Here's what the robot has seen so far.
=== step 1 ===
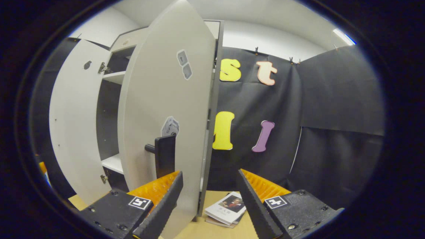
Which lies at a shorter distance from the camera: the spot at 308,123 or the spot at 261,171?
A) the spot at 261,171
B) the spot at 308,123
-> B) the spot at 308,123
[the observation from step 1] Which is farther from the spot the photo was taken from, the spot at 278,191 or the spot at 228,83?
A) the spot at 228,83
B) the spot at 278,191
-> A) the spot at 228,83
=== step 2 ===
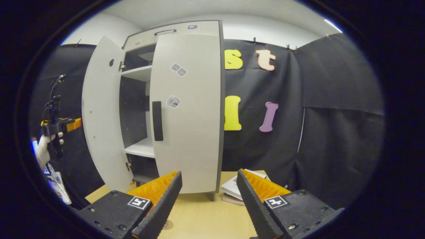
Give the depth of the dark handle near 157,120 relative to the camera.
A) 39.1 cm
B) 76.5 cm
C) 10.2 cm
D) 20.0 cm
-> A) 39.1 cm
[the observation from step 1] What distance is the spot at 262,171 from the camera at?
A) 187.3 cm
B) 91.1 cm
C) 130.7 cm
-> B) 91.1 cm
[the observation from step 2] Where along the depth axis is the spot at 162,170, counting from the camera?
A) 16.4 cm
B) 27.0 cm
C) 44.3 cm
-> C) 44.3 cm
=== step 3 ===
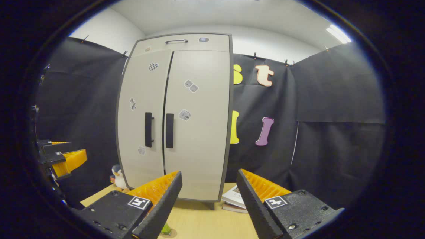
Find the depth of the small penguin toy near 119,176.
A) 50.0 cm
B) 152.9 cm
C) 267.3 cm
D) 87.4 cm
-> A) 50.0 cm
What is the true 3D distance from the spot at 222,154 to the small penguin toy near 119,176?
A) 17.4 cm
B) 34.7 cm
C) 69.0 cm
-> C) 69.0 cm
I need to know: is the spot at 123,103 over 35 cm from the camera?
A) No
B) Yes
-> B) Yes
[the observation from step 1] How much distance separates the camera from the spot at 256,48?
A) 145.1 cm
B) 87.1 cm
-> B) 87.1 cm
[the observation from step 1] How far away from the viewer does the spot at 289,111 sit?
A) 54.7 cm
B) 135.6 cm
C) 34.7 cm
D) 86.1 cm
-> D) 86.1 cm
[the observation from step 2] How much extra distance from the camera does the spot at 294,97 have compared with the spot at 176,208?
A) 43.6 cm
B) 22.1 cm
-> A) 43.6 cm
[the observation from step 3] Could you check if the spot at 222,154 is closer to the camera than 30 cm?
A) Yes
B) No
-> B) No
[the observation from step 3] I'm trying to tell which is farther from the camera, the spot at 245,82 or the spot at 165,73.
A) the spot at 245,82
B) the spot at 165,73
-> A) the spot at 245,82
